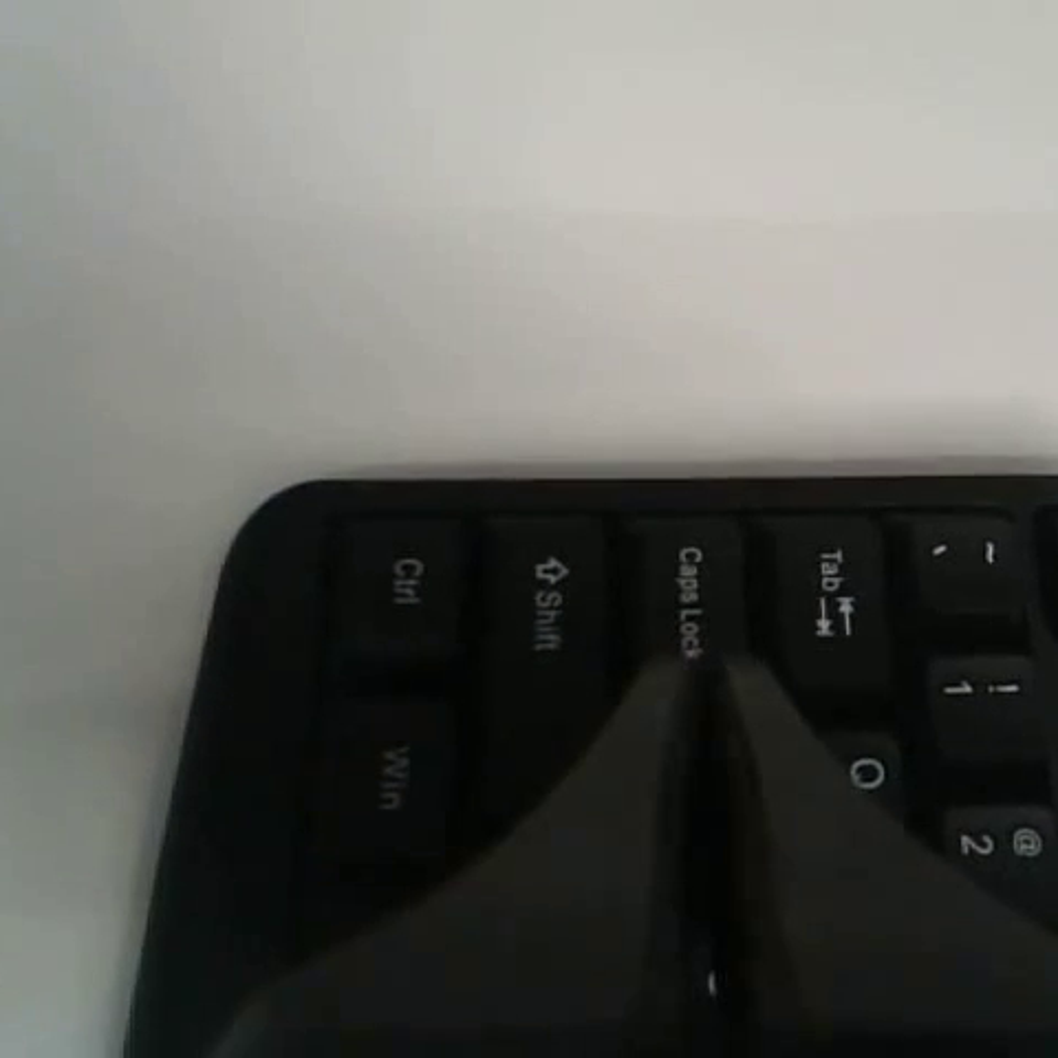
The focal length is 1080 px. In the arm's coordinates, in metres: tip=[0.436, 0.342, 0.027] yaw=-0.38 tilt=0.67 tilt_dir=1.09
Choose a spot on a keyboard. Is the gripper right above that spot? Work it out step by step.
Keyboard: pixel (426, 594)
Spot straight below the gripper: (675, 797)
Gap right in the image ≈ -0.035 m
Gap up in the image ≈ 0.025 m
Image right, in the arm's axes = (cos(yaw), sin(yaw)) = (cos(-0.38), sin(-0.38)) = (0.929, -0.371)
Image up, in the arm's axes = (-sin(yaw), cos(yaw)) = (0.371, 0.929)
Move = gap right · image right + gap up · image up = -0.035 · (0.929, -0.371) + 0.025 · (0.371, 0.929) = (-0.023, 0.036) m
Goal = tip + move = (0.436, 0.342) + (-0.023, 0.036) = (0.413, 0.378) m
Distance to move = √((-0.023)² + 0.036²) = 0.043 m
Lined up (within 0.02 m)? 0.043 ≥ 0.02, so no
